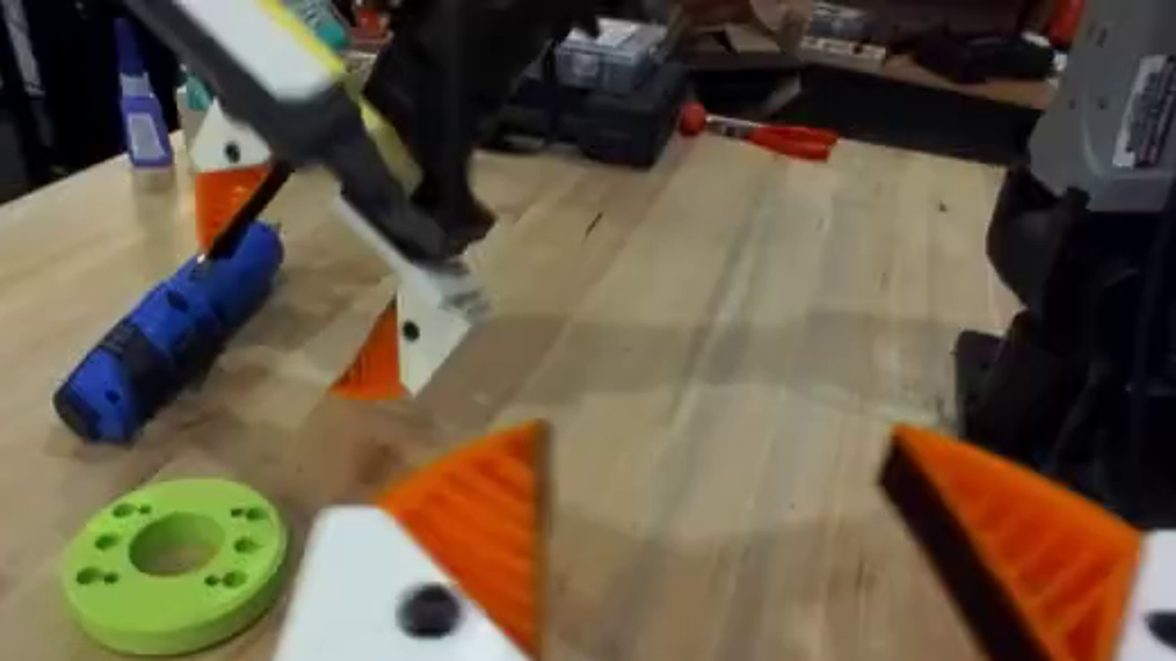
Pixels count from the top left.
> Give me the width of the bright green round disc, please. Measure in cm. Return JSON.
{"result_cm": 8.7}
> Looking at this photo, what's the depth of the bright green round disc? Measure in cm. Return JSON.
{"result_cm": 36.7}
